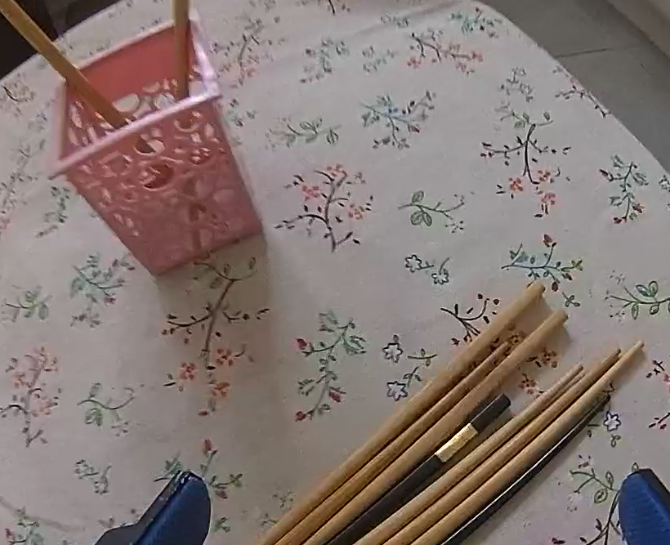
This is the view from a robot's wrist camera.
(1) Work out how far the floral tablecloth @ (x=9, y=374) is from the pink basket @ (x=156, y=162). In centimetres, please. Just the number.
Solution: 16.6
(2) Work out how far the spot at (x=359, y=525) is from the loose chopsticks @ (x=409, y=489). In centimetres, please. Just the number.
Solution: 2.7
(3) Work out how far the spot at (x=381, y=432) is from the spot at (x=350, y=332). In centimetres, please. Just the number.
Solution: 5.2
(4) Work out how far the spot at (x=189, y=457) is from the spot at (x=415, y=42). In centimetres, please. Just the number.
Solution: 30.3
